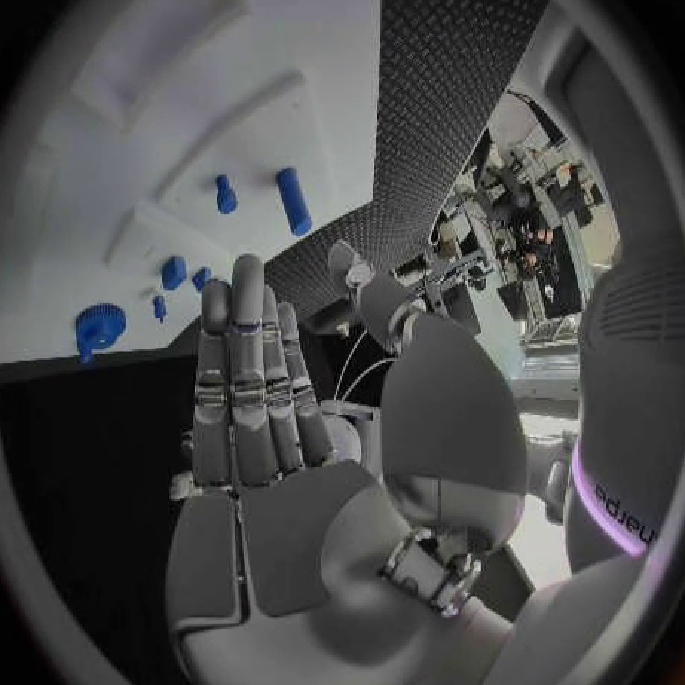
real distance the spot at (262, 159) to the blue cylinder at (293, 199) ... 0.034m
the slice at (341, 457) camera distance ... slice not visible
